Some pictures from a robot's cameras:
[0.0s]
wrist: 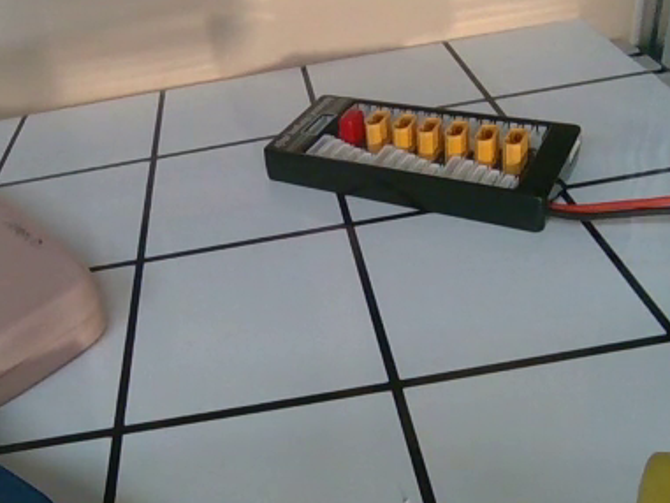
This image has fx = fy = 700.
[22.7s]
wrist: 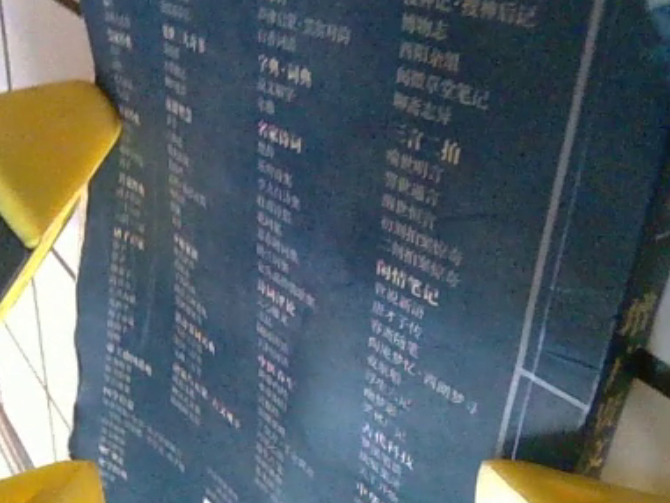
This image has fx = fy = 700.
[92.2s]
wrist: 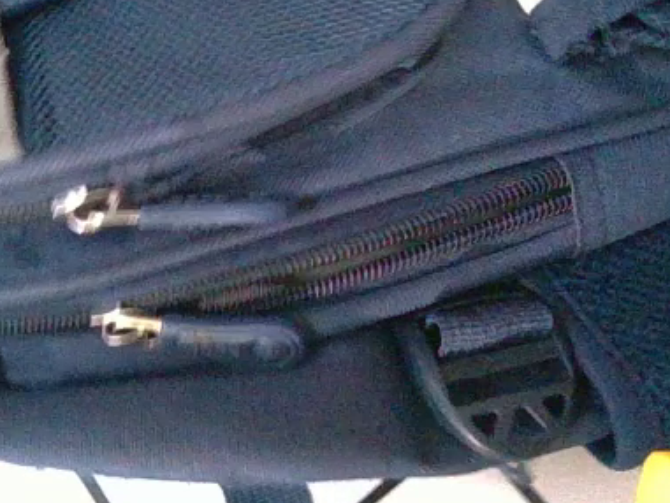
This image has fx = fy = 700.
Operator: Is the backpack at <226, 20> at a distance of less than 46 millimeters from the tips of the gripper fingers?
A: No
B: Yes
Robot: A: No
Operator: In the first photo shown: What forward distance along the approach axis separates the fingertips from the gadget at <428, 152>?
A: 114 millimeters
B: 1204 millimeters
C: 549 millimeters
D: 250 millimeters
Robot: D: 250 millimeters
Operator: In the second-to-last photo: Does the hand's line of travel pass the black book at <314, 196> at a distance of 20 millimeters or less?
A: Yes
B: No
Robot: B: No
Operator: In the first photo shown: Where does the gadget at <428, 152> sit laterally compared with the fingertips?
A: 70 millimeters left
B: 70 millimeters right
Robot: B: 70 millimeters right
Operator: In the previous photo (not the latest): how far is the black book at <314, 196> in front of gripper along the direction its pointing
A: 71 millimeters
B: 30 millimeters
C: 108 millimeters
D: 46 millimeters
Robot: B: 30 millimeters
